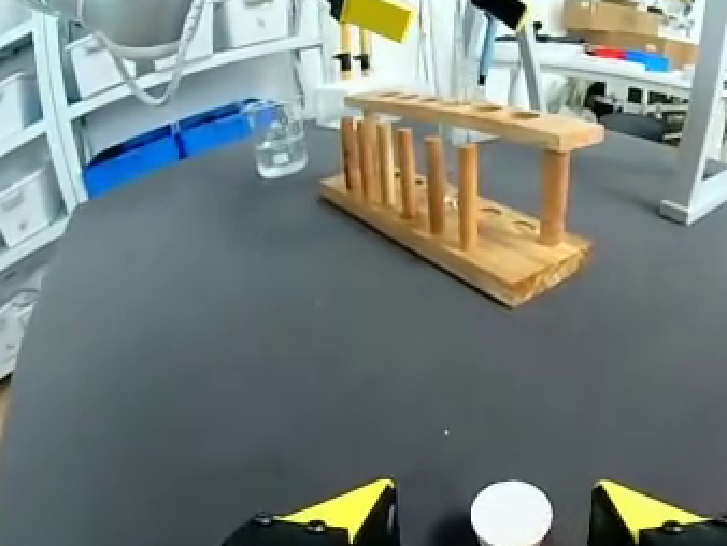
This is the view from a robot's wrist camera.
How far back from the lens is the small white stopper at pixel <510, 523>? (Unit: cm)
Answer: 10 centimeters
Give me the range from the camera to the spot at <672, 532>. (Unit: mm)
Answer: 58 millimeters
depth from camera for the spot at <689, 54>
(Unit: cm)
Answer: 247 centimeters
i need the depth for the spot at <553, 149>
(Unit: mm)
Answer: 197 millimeters
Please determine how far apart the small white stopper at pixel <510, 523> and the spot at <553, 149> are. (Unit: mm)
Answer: 168 millimeters
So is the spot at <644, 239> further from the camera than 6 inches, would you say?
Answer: yes
